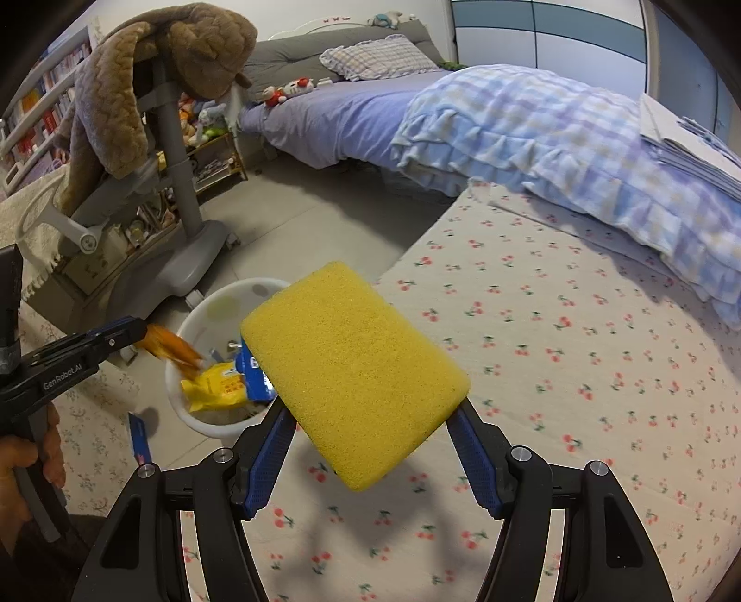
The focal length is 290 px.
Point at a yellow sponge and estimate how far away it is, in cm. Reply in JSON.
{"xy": [369, 387], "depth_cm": 9.8}
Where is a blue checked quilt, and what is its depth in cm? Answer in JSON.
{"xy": [564, 141], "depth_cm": 24.6}
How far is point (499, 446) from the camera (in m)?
0.08
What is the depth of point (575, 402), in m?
0.18
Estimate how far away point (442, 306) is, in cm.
24.8
